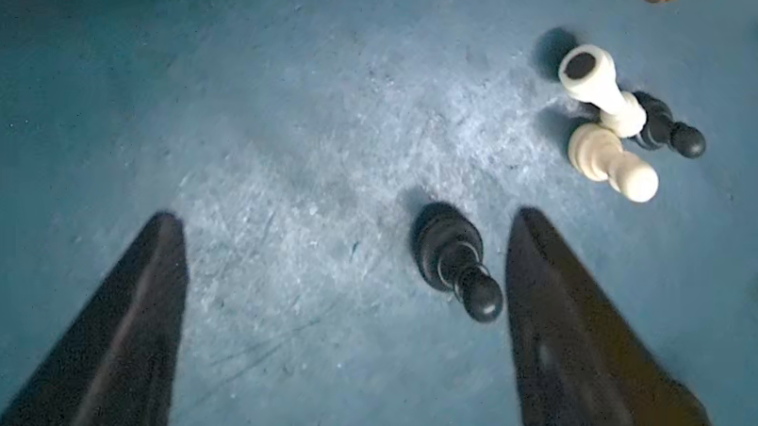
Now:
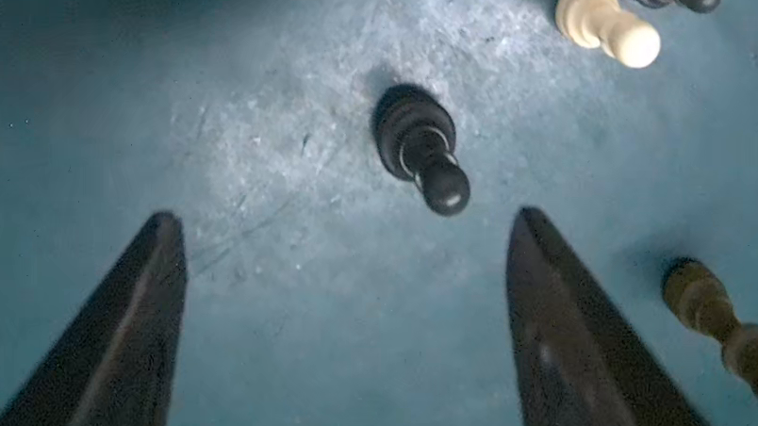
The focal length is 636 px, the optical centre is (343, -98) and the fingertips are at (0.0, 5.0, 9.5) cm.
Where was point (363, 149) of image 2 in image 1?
[402, 259]
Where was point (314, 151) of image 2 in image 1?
[361, 257]
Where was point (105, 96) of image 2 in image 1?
[191, 193]
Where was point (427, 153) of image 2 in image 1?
[463, 266]
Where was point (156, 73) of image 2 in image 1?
[237, 175]
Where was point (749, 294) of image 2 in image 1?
[728, 418]
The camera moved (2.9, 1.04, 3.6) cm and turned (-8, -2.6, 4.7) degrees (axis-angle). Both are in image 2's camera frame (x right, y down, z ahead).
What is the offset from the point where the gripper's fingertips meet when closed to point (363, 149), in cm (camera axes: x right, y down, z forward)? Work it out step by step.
Match in image 1: (402, 259)
Lens distortion: small
Corrected for the turn = (402, 259) rotated by (8, 2.6, -4.7) degrees = (450, 145)
Shift in x = 450 - 363 = 87 px
Pixels from centre = 450 - 343 = 107 px
Depth = (focal length * move right - pixels from centre * move ahead) / shift = (636 * 2.9 - 107 * 3.6) / 87 = (1844.4 - 385.2) / 87 = 1459.2 / 87 = 16.8 cm
Right of the camera: about 0.5 cm
Down from the camera: about 6.1 cm
From the fingertips = (right, down, depth) - fingertips = (0.5, 6.1, 16.8) - (0.0, 5.0, 9.5) = (0.5, 1.1, 7.3) cm
Between the fingers? no
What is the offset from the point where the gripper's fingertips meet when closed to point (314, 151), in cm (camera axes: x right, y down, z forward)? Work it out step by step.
Match in image 1: (361, 257)
Lens distortion: small
Corrected for the turn = (361, 257) rotated by (8, 2.6, -4.7) degrees = (412, 146)
Shift in x = 412 - 314 = 98 px
Pixels from centre = 412 - 343 = 69 px
Depth = (focal length * move right - pixels from centre * move ahead) / shift = (636 * 2.9 - 69 * 3.6) / 98 = (1844.4 - 248.4) / 98 = 1596 / 98 = 16.3 cm
Right of the camera: about -0.7 cm
Down from the camera: about 5.9 cm
From the fingertips = (right, down, depth) - fingertips = (-0.7, 5.9, 16.3) - (0.0, 5.0, 9.5) = (-0.7, 0.9, 6.8) cm
Between the fingers? no
